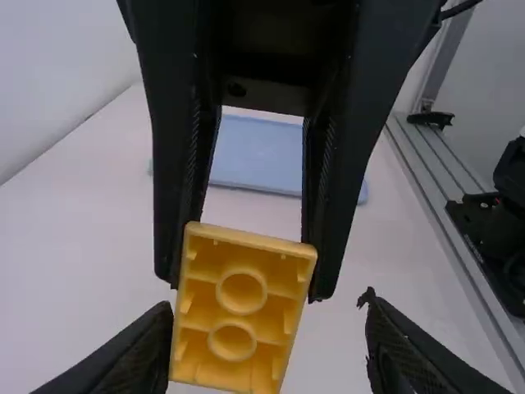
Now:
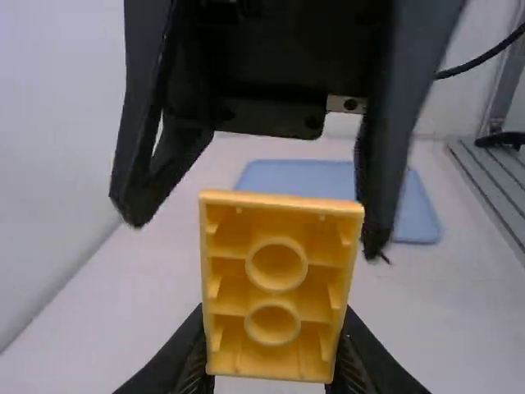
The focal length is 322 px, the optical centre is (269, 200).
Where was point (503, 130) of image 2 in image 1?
[432, 109]
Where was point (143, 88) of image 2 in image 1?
moved
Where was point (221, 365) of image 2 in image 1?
moved
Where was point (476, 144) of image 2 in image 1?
[408, 120]
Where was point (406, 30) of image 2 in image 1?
moved
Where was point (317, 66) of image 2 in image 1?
moved
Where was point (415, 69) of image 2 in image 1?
moved
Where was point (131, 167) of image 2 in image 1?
moved
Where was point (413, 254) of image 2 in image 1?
hidden
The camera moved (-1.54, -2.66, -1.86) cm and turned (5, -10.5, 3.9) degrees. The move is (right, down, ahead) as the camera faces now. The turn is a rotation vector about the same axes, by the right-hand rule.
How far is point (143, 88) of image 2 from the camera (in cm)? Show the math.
In image 1: it moved, so can't triangulate
Depth ≈ 8.9 cm
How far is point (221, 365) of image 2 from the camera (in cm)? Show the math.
In image 1: it moved, so can't triangulate
Depth ≈ 7.8 cm
